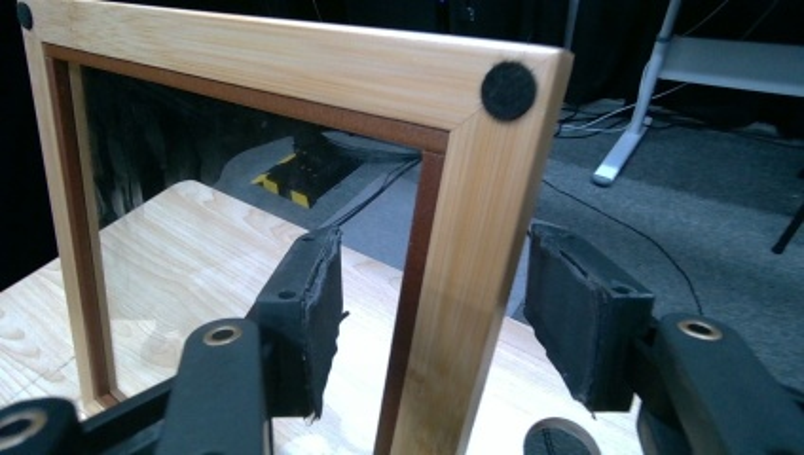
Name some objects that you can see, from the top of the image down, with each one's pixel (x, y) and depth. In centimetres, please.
- wooden picture frame: [482, 114], 8.5 cm
- white metal table leg: [619, 156], 148.8 cm

